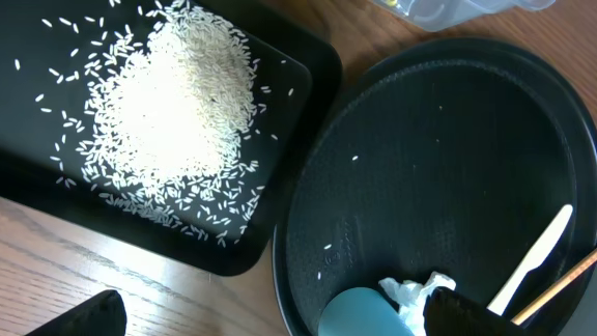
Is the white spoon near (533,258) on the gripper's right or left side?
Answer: Easy: right.
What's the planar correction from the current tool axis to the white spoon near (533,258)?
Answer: The in-plane displacement from the gripper axis to the white spoon near (533,258) amounts to 0.276 m to the right and 0.154 m down.
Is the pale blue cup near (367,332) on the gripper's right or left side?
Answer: Easy: right.
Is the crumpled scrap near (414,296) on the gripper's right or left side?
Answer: Easy: right.
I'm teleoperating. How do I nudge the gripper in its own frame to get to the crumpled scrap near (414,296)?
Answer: In the end effector's own frame, reaching the crumpled scrap near (414,296) takes a move of 0.129 m to the right, 0.157 m down and 0.166 m forward.
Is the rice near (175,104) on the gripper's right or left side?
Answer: Easy: left.
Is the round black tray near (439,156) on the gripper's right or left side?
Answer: Easy: right.
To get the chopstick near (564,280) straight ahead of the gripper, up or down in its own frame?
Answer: In the gripper's own frame, pointing straight at the chopstick near (564,280) requires the gripper to move down.
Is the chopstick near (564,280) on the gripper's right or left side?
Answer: Easy: right.
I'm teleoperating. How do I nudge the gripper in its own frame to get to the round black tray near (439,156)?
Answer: The gripper should go 0.155 m to the right, 0.041 m down and 0.228 m forward.
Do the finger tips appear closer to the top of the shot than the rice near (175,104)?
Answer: No.
